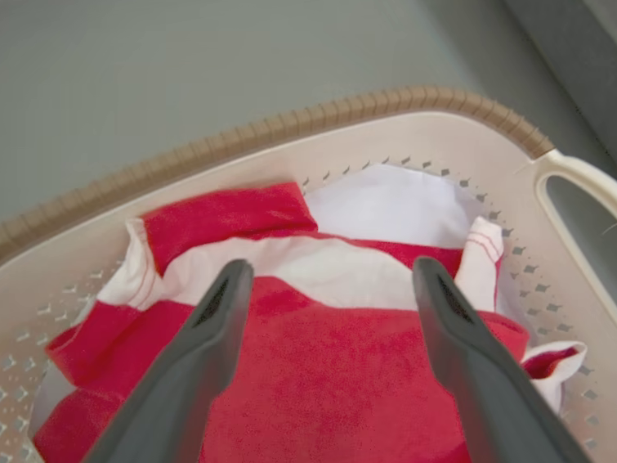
Prompt: How far into the scene is the surface at <561, 165>, counting from the camera in cm?
Response: Around 18 centimeters.

Prompt: How much further away from here is the surface at <402, 29> than the surface at <270, 244> in cm?
Response: Around 17 centimeters.

Prompt: Determine whether the surface at <597, 304> is positioned at a distance of less than 42 centimeters from the camera. (Y/N)
Response: Y.

Prompt: camera distance: the surface at <0, 166> less than the surface at <559, 281>? (Y/N)
Response: N.

Prompt: What's the z-distance of the surface at <348, 177> from the camera in cm?
Response: Around 23 centimeters.

Prompt: What's the spatial distance between the surface at <348, 177> and the surface at <561, 165> in cm?
Response: Around 11 centimeters.

Prompt: How far is the surface at <270, 244> from the surface at <0, 166> in cm?
Response: Around 21 centimeters.

